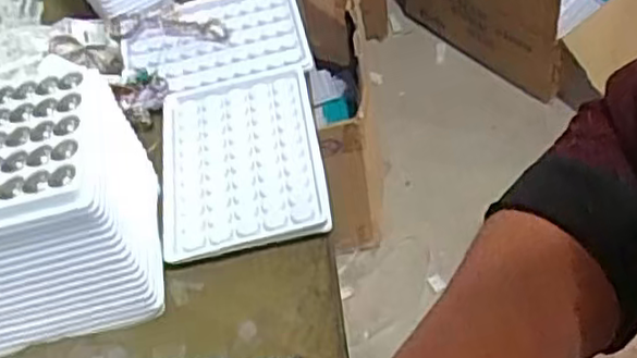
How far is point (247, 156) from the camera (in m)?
0.454
